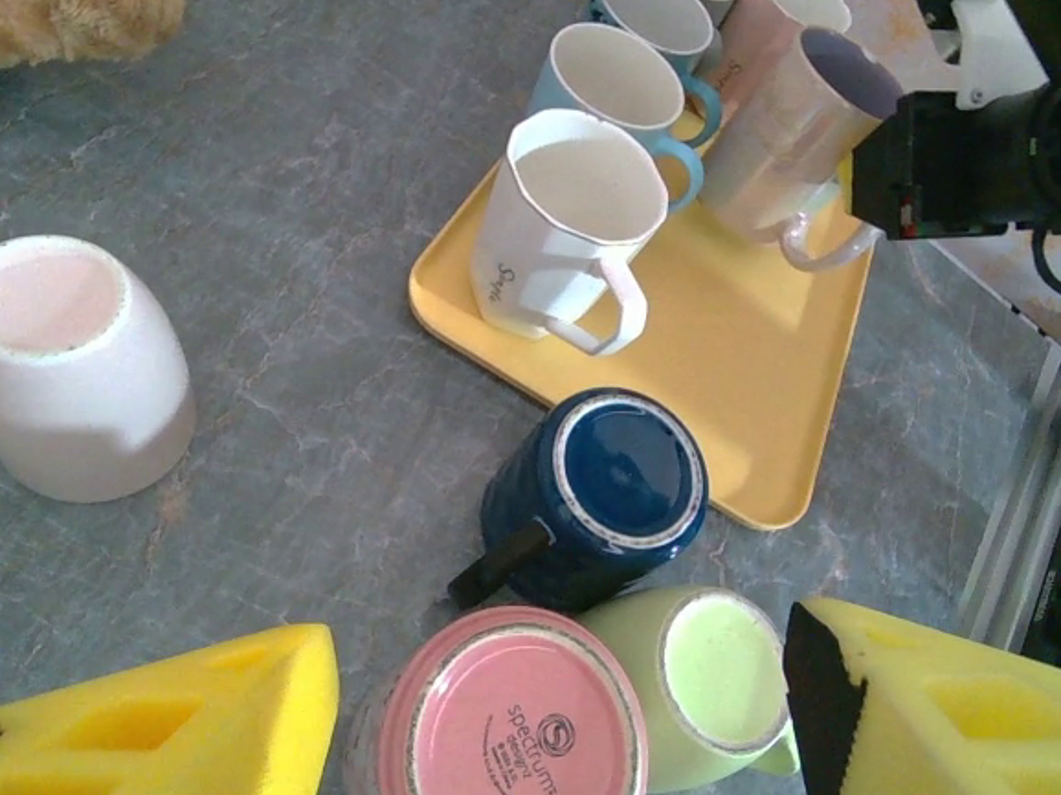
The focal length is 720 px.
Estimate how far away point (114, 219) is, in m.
0.381
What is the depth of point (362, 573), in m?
0.337
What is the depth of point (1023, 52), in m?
0.325
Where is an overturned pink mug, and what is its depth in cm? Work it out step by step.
Position in the image: (487, 744)
Edges: (388, 707), (639, 707)
Apparent span = 639 - 388 = 251 px
Real span ~ 8.0 cm
Depth = focal length * real span / apparent span = 720 * 8.0 / 251 = 22.9 cm
